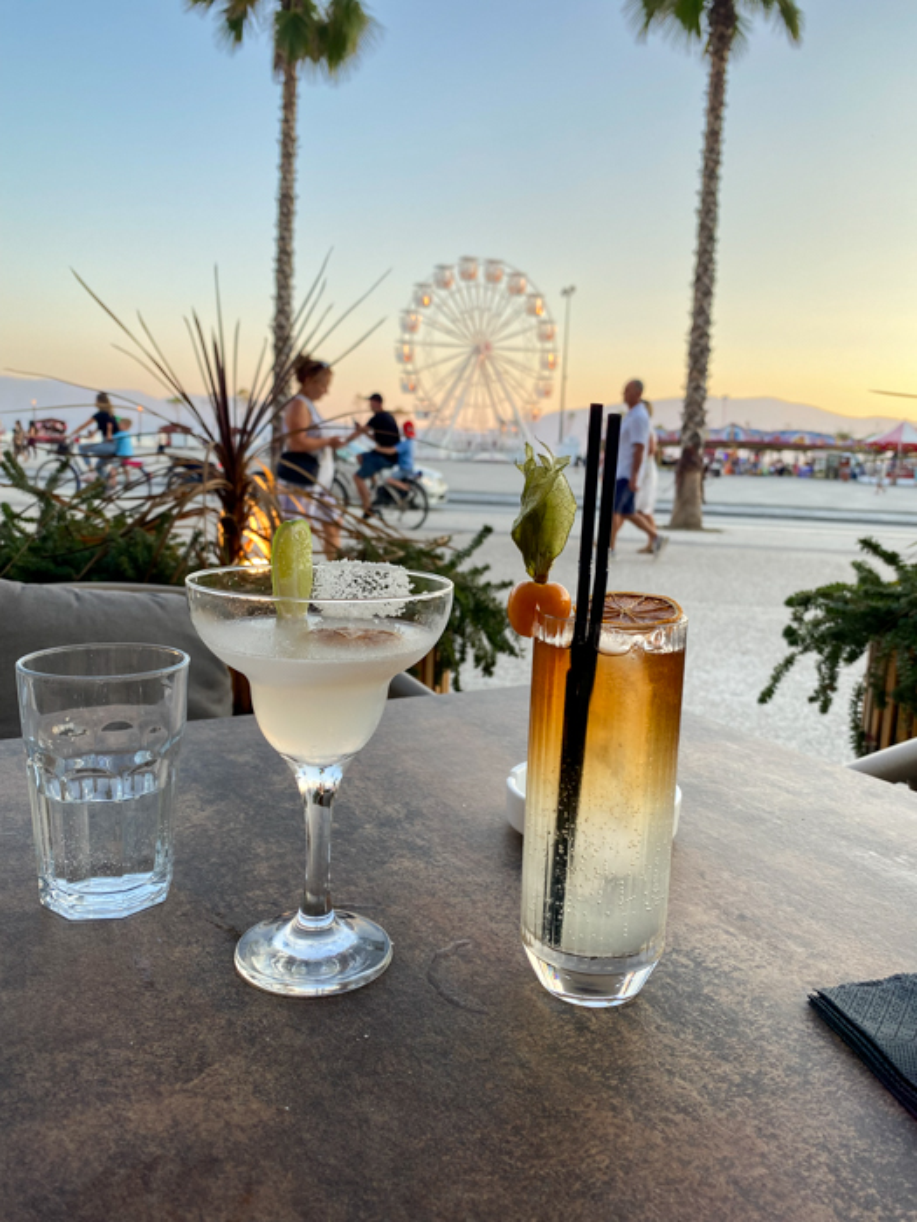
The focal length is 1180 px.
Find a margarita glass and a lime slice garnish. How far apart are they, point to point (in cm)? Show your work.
Margarita glass: at (317, 728), depth ≈ 47.1 cm
Lime slice garnish: at (292, 568), depth ≈ 44.5 cm
Difference in the image plane ≈ 6.4 cm
Depth difference = 47.1 - 44.5 = 2.6 cm
Straight-line distance = √(difference in the image plane² + depth difference²) = √(6.4² + 2.6²) = 6.9 cm
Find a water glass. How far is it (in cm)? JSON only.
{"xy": [103, 774], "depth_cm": 53.3}
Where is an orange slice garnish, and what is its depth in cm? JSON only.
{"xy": [640, 610], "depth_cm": 45.3}
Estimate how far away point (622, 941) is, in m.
0.441
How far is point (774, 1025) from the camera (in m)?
0.440
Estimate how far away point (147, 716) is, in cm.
53.2
